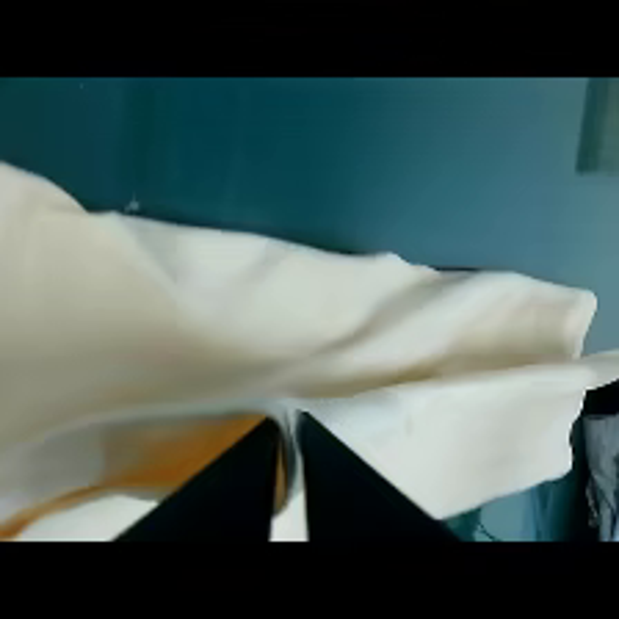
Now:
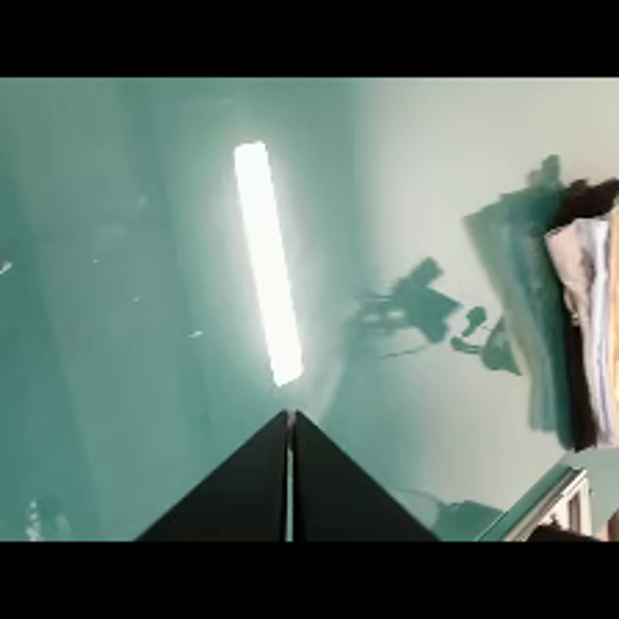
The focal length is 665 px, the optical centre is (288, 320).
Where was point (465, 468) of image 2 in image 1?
out of view
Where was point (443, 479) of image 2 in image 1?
out of view
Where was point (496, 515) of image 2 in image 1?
out of view
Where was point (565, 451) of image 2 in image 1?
out of view
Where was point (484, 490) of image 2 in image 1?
out of view
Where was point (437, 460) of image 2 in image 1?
out of view
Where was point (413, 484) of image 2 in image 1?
out of view
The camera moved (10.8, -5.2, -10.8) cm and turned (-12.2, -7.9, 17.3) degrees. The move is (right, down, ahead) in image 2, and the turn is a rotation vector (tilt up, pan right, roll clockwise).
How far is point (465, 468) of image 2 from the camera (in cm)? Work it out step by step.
In image 1: out of view, so can't triangulate
Depth: about 70.0 cm
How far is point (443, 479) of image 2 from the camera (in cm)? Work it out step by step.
In image 1: out of view, so can't triangulate
Depth: about 67.3 cm
